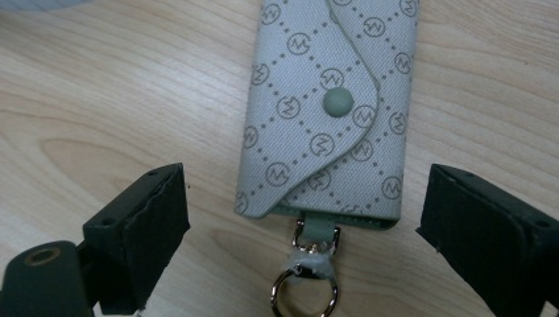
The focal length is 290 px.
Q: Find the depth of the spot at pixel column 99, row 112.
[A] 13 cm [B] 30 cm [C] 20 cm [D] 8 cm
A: A
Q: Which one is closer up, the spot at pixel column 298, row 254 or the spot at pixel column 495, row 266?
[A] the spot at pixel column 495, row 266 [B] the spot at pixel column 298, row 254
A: A
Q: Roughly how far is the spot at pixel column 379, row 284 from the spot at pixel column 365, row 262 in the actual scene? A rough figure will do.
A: 1 cm.
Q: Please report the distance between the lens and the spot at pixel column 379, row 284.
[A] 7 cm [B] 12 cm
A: B
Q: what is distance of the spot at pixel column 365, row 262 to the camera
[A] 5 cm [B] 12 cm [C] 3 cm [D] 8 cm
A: B
